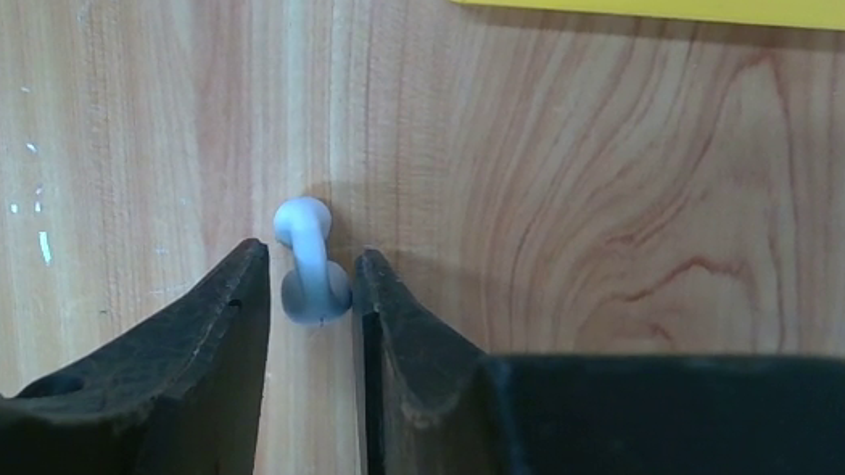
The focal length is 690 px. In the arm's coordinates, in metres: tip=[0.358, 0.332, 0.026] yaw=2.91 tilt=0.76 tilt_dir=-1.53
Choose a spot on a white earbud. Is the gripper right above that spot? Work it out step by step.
White earbud: at (316, 292)
Going straight down, the gripper lands at: (308, 260)
Offset right in the image ≈ 0.002 m
Offset up in the image ≈ -0.006 m
Image right, in the arm's axes = (cos(yaw), sin(yaw)) = (cos(2.91), sin(2.91)) = (-0.973, 0.230)
Image up, in the arm's axes = (-sin(yaw), cos(yaw)) = (-0.230, -0.973)
Move = offset right * image right + offset up * image up = 0.002 * (-0.973, 0.230) + (-0.006) * (-0.230, -0.973) = (-0.001, 0.006) m
New position = tip + move = (0.358, 0.332) + (-0.001, 0.006) = (0.357, 0.338) m
Length of the move = sqrt((-0.001)^2 + 0.006^2) = 0.006 m
Lined up (within 0.02 m)? 0.006 < 0.02, so yes
